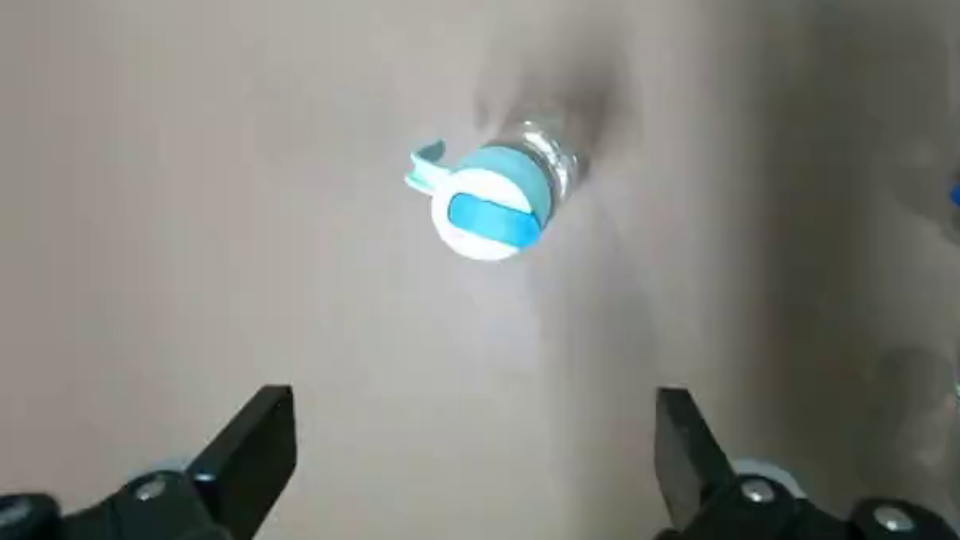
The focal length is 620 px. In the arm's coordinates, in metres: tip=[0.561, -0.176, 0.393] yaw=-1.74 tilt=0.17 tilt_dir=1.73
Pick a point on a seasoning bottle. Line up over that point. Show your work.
Seasoning bottle: pixel (489, 193)
Going straight down, the gripper lands at: (583, 176)
Gap right in the picture ≈ -0.041 m
Gap up in the picture ≈ 0.017 m (as if seen from straight overhead; perspective puts the point's pixel below the landing spot)
Picture right, in the arm's axes = (cos(yaw), sin(yaw)) = (cos(-1.74), sin(-1.74)) = (-0.168, -0.986)
Picture up, in the arm's axes = (-sin(yaw), cos(yaw)) = (0.986, -0.168)
Move = gap right × picture right + gap up × picture up = -0.041 × (-0.168, -0.986) + 0.017 × (0.986, -0.168) = (0.024, 0.038) m
Target = tip + move = (0.561, -0.176) + (0.024, 0.038) = (0.585, -0.138) m
Length of the move = √(0.024² + 0.038²) = 0.045 m
Lined up before moving (within 0.02 m)? 0.045 ≥ 0.02, so no
